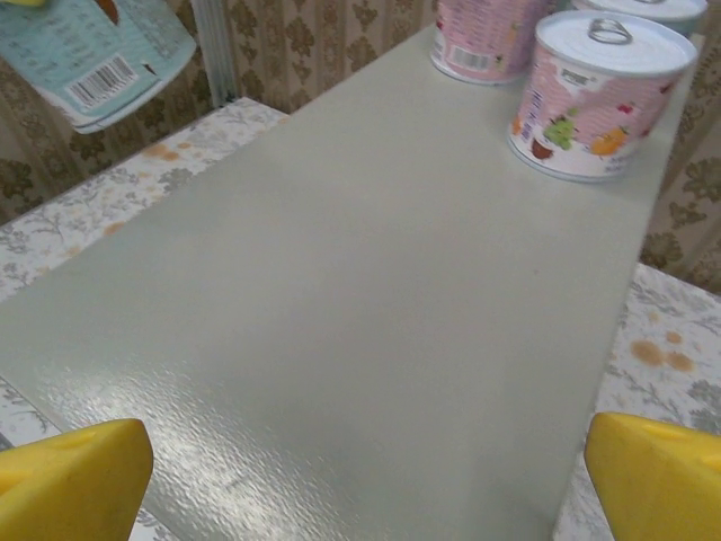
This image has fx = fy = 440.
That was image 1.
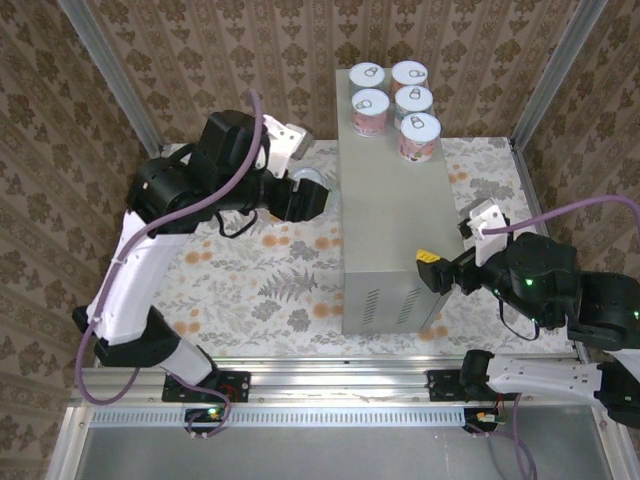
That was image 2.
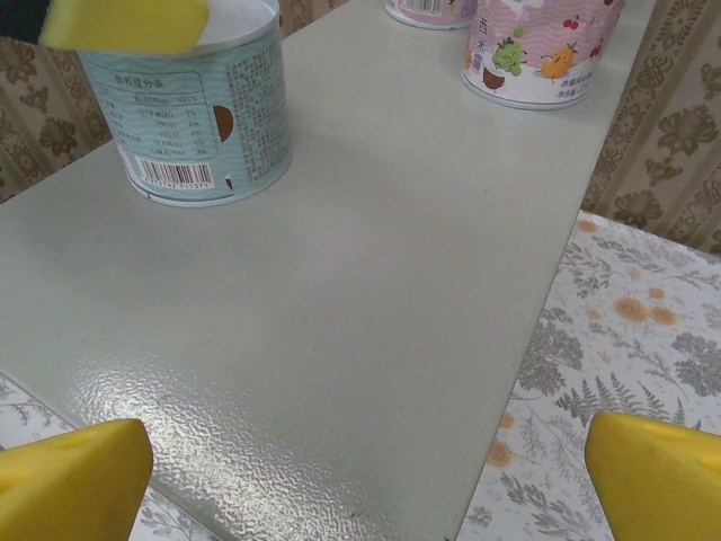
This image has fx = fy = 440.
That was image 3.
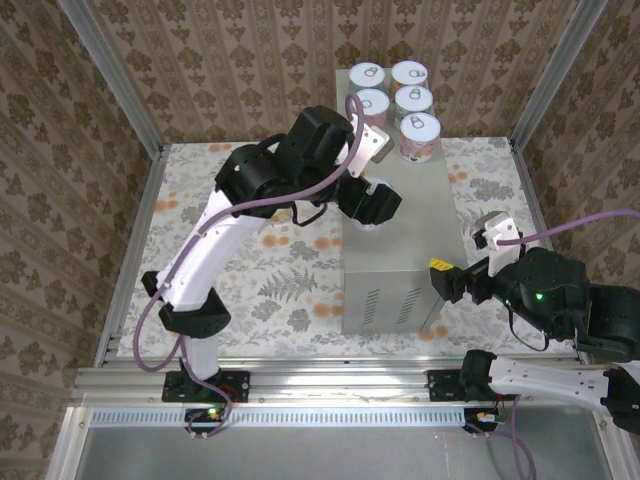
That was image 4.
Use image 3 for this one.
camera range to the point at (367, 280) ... 15.6 cm.
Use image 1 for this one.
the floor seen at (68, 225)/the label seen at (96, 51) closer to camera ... The label.
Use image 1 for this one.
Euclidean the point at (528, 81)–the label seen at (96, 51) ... 20.9 cm.
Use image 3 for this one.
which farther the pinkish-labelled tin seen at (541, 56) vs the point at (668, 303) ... The point at (668, 303).
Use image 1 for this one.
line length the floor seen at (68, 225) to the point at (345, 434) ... 72.3 cm.
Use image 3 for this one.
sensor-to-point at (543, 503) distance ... 42.6 cm.
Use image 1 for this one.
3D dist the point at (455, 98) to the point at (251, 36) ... 74.5 cm.
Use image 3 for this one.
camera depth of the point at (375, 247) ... 16.7 cm.
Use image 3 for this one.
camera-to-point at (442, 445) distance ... 11.8 cm.
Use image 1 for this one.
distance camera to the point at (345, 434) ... 14.3 cm.
